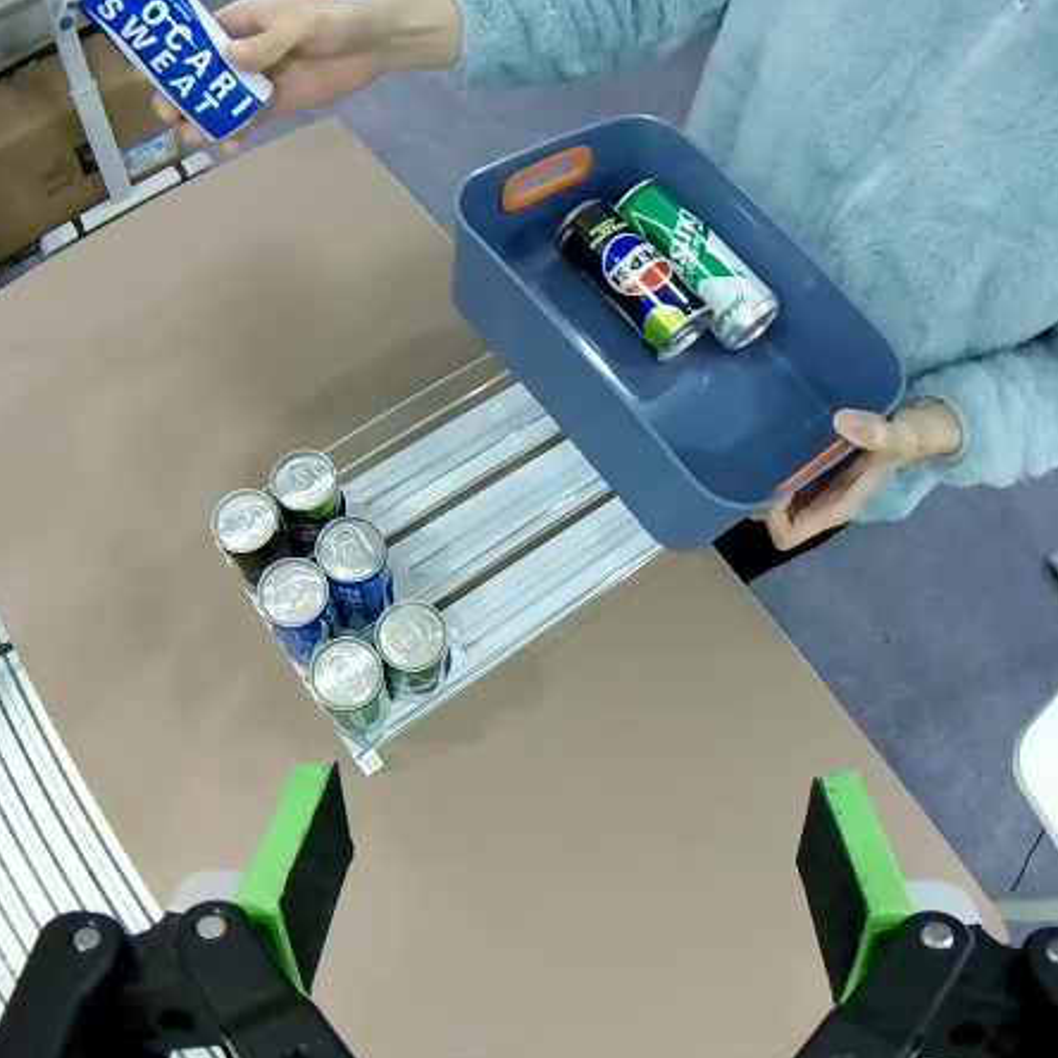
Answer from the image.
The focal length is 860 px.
Is the measured width of the black can located at (618, 260) above 3 in? (Y/N) -> N.
Using the wrist camera's axes, express the position of the green can located at (744, 308) relative to the black can located at (618, 260) as left/right, up/down and forward/back distances. Report lengths in inches. Use signs: + is right and down and forward. -> +3.4, +1.3, -0.1
